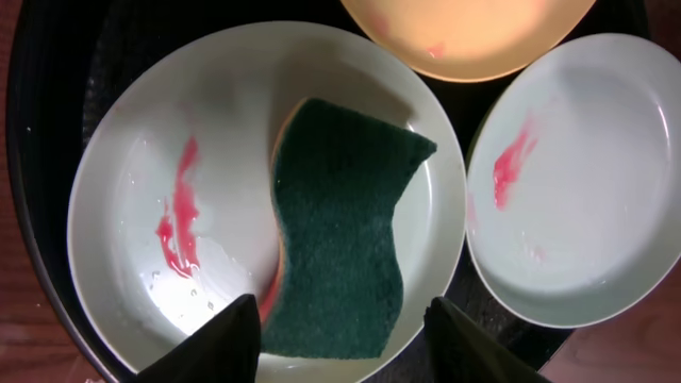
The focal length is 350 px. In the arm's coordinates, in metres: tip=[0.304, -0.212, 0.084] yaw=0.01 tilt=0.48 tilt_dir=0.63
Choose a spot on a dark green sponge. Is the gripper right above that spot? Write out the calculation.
Dark green sponge: at (348, 159)
Going straight down, the gripper lands at: (284, 243)
Error right in the picture ≈ 0.026 m
Error up in the picture ≈ 0.038 m
Picture right, in the arm's axes = (cos(yaw), sin(yaw)) = (cos(0.01), sin(0.01)) = (1.000, 0.010)
Picture up, in the arm's axes = (-sin(yaw), cos(yaw)) = (-0.010, 1.000)
Move = error right × picture right + error up × picture up = 0.026 × (1.000, 0.010) + 0.038 × (-0.010, 1.000) = (0.026, 0.038) m
Goal = tip + move = (0.304, -0.212) + (0.026, 0.038) = (0.330, -0.174) m
Length of the move = √(0.026² + 0.038²) = 0.046 m
Lined up (within 0.02 m)? 0.046 ≥ 0.02, so no
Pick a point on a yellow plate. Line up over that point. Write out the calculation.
Yellow plate: at (464, 40)
Going straight down, the gripper lands at: (284, 243)
Error right in the picture ≈ 0.104 m
Error up in the picture ≈ 0.099 m
Picture right, in the arm's axes = (cos(yaw), sin(yaw)) = (cos(0.01), sin(0.01)) = (1.000, 0.010)
Picture up, in the arm's axes = (-sin(yaw), cos(yaw)) = (-0.010, 1.000)
Move = error right × picture right + error up × picture up = 0.104 × (1.000, 0.010) + 0.099 × (-0.010, 1.000) = (0.103, 0.100) m
Goal = tip + move = (0.304, -0.212) + (0.103, 0.100) = (0.407, -0.112) m
Length of the move = √(0.103² + 0.100²) = 0.144 m
Lined up already (within 0.02 m)? 0.144 ≥ 0.02, so no
